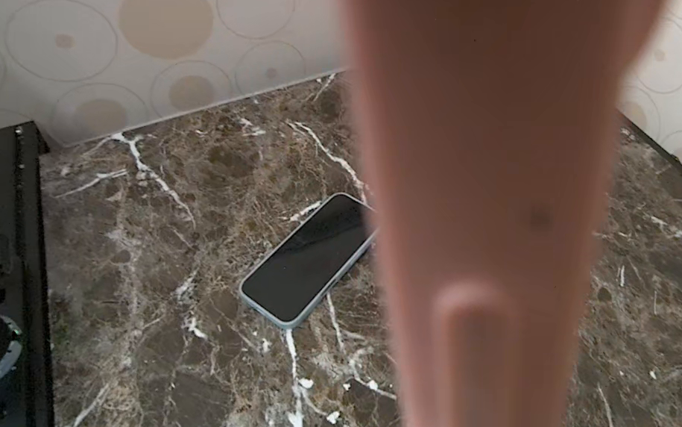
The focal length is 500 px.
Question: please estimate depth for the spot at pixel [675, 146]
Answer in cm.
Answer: 63.0 centimeters

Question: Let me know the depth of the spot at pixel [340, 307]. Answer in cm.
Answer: 53.3 centimeters

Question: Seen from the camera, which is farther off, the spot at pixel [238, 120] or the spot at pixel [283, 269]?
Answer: The spot at pixel [238, 120]

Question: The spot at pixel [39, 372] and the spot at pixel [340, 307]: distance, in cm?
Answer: 24.8 centimeters

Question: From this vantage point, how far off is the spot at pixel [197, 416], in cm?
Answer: 49.2 centimeters

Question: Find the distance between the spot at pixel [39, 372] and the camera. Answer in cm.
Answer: 53.4 centimeters

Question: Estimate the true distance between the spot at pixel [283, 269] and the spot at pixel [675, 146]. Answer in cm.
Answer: 55.6 centimeters

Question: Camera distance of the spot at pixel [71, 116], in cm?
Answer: 76.4 centimeters

